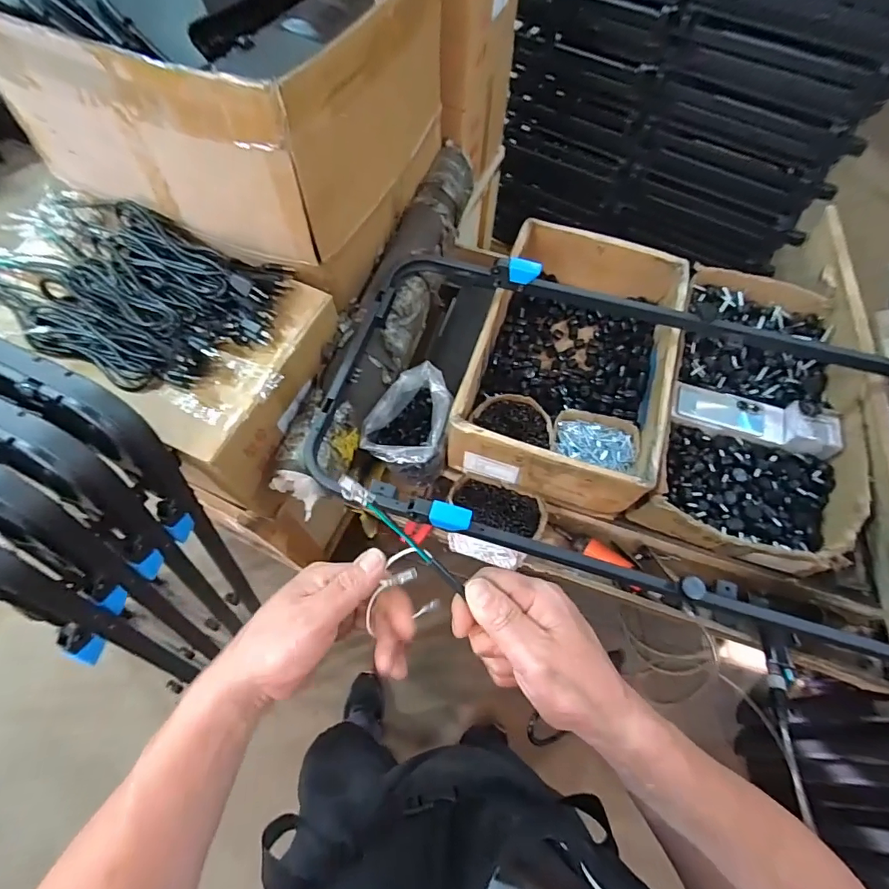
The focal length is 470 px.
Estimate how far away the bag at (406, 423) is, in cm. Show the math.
Edge pixels: (414, 366), (414, 488)
Real span ~ 23.1 cm
Apparent span = 488 - 366 = 122 px
Distance from the camera = focal length * real span / apparent span = 470 * 23.1 / 122 = 89.0 cm
